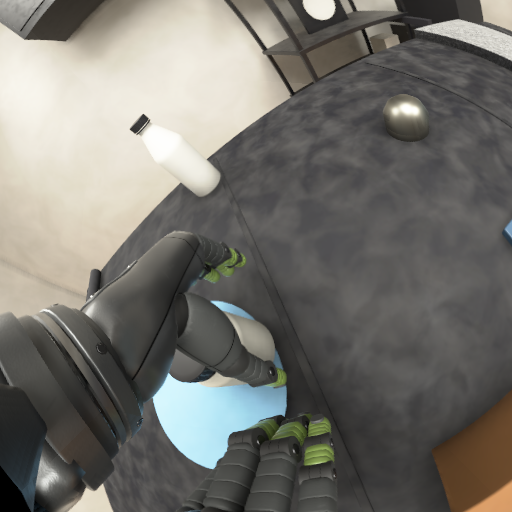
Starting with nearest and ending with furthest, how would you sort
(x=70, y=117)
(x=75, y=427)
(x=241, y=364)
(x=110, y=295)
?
(x=75, y=427)
(x=110, y=295)
(x=241, y=364)
(x=70, y=117)

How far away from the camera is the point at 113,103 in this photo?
91.6 centimetres

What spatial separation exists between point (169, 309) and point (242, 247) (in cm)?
20.6

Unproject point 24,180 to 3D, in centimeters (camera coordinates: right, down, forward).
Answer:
(-168.7, -55.0, 91.6)

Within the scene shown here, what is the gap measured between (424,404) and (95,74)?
1.681 metres

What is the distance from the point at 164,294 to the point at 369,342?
167 millimetres

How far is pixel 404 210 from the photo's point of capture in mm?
189

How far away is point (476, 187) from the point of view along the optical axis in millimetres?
145

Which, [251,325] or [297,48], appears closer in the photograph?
[251,325]

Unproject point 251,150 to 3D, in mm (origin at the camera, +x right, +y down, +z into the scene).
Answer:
(-8, -190, 370)

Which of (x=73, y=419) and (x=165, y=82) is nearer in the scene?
(x=73, y=419)

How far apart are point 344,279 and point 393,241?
6.2 centimetres

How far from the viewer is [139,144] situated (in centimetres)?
119.2

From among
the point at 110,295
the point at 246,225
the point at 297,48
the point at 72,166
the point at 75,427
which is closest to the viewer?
the point at 75,427

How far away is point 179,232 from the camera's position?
0.436 feet

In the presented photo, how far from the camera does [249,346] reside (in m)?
0.169

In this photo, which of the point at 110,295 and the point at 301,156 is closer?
the point at 110,295

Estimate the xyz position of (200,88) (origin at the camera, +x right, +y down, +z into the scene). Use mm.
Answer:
(-338, -1021, 1059)

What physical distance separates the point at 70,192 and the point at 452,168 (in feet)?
6.316

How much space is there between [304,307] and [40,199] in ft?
6.445

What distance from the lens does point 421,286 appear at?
0.156 m

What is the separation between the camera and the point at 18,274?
51.86 inches

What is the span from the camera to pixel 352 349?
0.556 feet
